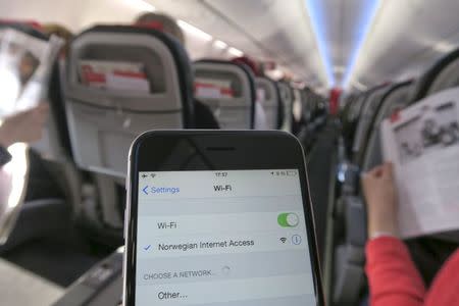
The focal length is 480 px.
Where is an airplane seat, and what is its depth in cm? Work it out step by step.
Location: (120, 109)
Opposite edges: (94, 236), (141, 28)
Apparent size = sqrt((141 - 94)^2 + (236 - 28)^2) = 213 px
True size: about 76.0 cm
Distance = focal length * true size / apparent size = 480 * 76.0 / 213 = 171.3 cm
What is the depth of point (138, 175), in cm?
102.0
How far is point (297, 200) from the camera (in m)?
1.043
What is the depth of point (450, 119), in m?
1.485
